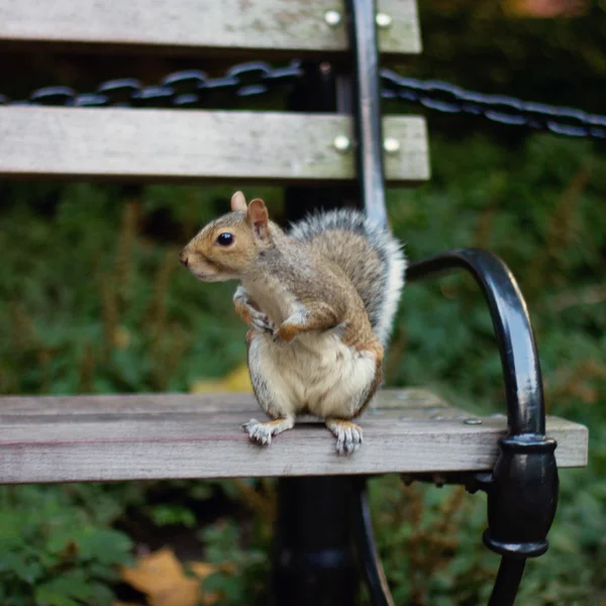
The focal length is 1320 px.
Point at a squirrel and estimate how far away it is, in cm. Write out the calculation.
Position in the image: (306, 309)
Endpoints: (258, 198), (357, 448)
Size in the image = √((357 - 258)² + (448 - 198)²) = 269 px
Physical size ≈ 21.0 cm
Distance from the camera = focal length × physical size / size in the image = 1320 × 21.0 / 269 = 103.0 cm
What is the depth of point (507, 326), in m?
0.972
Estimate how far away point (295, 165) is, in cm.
127.7
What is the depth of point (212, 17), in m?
1.291
